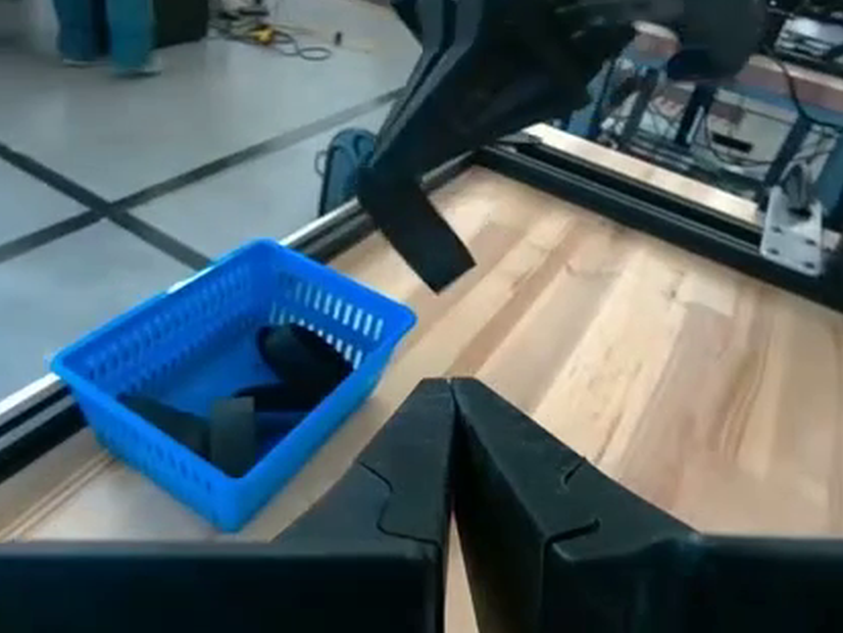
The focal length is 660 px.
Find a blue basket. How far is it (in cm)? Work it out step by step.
Pixel: (174, 352)
Edge pixels: (126, 463), (323, 266)
Size in the image = sqrt((323 - 126)**2 + (463 - 266)**2) = 279 px
Actual size ~ 14.9 cm
Distance = focal length * actual size / size in the image = 660 * 14.9 / 279 = 35.2 cm
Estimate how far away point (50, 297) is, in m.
1.725
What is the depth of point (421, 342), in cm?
43.9
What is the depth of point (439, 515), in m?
0.063
